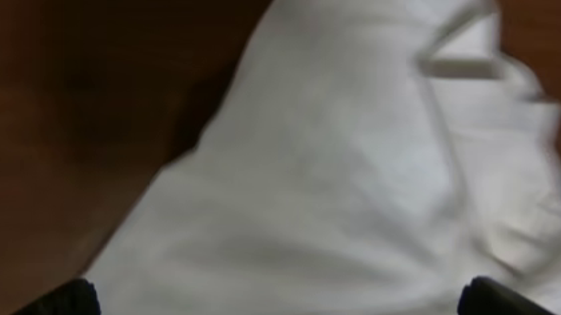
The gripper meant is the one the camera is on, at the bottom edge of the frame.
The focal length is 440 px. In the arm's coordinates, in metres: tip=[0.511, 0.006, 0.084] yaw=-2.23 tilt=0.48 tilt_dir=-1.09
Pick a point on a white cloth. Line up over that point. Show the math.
White cloth: pixel (365, 188)
Spot straight below the gripper: (233, 223)
Error right in the picture ≈ 0.057 m
Error up in the picture ≈ 0.014 m
Picture right, in the arm's axes = (cos(yaw), sin(yaw)) = (cos(-2.23), sin(-2.23)) = (-0.612, -0.790)
Picture up, in the arm's axes = (-sin(yaw), cos(yaw)) = (0.790, -0.612)
Move = error right × picture right + error up × picture up = 0.057 × (-0.612, -0.790) + 0.014 × (0.790, -0.612) = (-0.024, -0.054) m
New position = tip + move = (0.511, 0.006) + (-0.024, -0.054) = (0.487, -0.048) m
Length of the move = √((-0.024)² + (-0.054)²) = 0.059 m
Lined up to begin with (within 0.02 m)? 0.059 ≥ 0.02, so no
